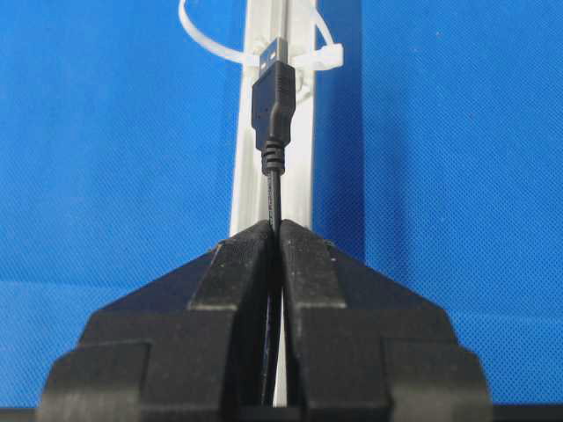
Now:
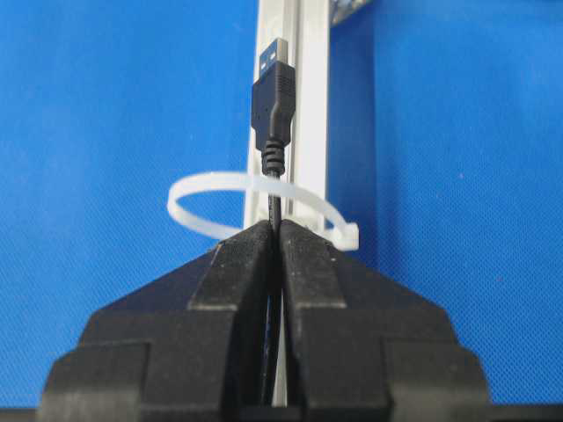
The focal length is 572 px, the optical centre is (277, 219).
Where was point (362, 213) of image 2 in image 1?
[349, 63]
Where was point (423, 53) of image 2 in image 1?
out of view
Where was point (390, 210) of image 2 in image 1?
[373, 61]
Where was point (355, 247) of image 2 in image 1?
[340, 62]
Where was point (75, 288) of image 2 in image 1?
[97, 125]
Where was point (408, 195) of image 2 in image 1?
[390, 48]
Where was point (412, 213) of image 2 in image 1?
[392, 62]
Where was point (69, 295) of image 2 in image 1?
[92, 130]
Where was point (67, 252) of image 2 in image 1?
[89, 96]
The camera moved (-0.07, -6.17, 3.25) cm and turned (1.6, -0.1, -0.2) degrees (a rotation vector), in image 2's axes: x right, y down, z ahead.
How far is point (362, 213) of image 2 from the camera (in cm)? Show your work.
Same point in image 1: (349, 63)
Lens distortion: small
Corrected for the turn = (349, 63) rotated by (-1.6, 0.1, 0.2) degrees = (350, 80)
Disparity in y = 80 − 213 = -133 px
Pixels from centre = 80 − 219 = -139 px
Depth = (focal length × move down − pixels from centre × move ahead) / disparity = (572 × (-6.17) − (-139) × 3.25) / (-133) = (-3529.24 − (-451.75)) / (-133) = -3077.49 / (-133) = 23.1 cm
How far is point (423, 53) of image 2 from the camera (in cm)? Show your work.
Same point in image 1: out of view, so can't triangulate
Depth by eye ≈ 26.2 cm
